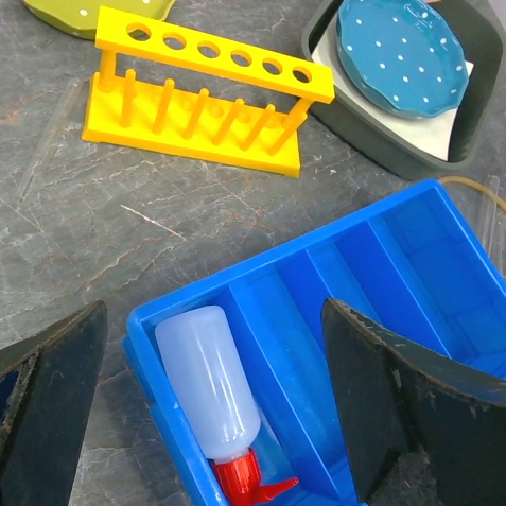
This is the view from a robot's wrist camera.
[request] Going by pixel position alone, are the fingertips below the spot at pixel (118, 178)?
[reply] Yes.
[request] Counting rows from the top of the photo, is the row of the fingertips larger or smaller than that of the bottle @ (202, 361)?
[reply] Smaller.
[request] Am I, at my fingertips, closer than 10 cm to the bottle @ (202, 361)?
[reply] No.
